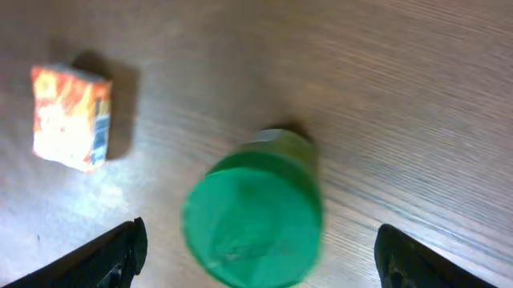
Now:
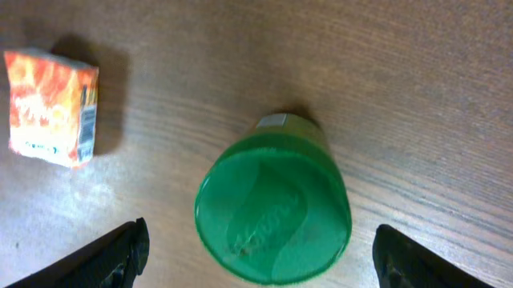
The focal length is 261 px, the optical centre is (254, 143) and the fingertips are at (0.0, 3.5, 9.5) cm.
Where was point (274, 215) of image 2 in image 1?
[253, 228]
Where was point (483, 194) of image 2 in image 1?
[477, 215]
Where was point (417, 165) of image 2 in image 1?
[409, 183]
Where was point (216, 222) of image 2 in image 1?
[201, 231]
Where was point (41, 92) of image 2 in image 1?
[61, 103]
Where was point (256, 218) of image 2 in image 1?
[236, 230]
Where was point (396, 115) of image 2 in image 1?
[387, 133]
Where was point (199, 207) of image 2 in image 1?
[186, 217]
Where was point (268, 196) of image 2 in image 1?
[247, 211]
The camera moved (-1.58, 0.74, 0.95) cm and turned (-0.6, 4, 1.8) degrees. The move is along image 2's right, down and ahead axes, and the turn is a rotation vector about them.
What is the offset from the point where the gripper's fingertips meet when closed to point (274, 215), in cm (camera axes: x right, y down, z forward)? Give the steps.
Match in image 1: (253, 228)
Lens distortion: small
With the camera's turn undone = (253, 228) rotated by (0.6, -4, -1.8) degrees = (237, 225)
Shift in x = 237 - 274 = -37 px
Pixels from centre = 237 - 254 = -17 px
Depth = (focal length * move right - pixels from centre * move ahead) / shift = (261 * (-1.58) - (-17) * 0.95) / (-37) = (-412.38 - (-16.15)) / (-37) = -396.23 / (-37) = 10.7 cm
Right of the camera = (x - centre x) * depth / focal length = (274 - 254) * 10.7 / 261 = 0.8 cm
Down from the camera = (y - centre y) * depth / focal length = (215 - 143) * 10.7 / 261 = 3.0 cm
From the fingertips = (right, down, depth) - fingertips = (0.8, 3.0, 10.7) - (0.0, 3.5, 9.5) = (0.8, -0.5, 1.2) cm
Between the fingers? maybe
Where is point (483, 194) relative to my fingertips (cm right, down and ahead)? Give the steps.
Match in image 1: (477, 215)
Lens distortion: small
With the camera's turn undone = (477, 215) rotated by (0.6, -4, -1.8) degrees = (449, 202)
Shift in x = 449 - 483 = -34 px
Pixels from centre = 449 - 254 = 195 px
Depth = (focal length * move right - pixels from centre * move ahead) / shift = (261 * (-1.58) - 195 * 0.95) / (-34) = (-412.38 - 185.25) / (-34) = -597.63 / (-34) = 17.6 cm
Right of the camera ~ 15.7 cm
Down from the camera ~ 3.5 cm
From the fingertips = (right, down, depth) - fingertips = (15.7, 3.5, 17.6) - (0.0, 3.5, 9.5) = (15.7, 0.0, 8.1) cm
Between the fingers? no
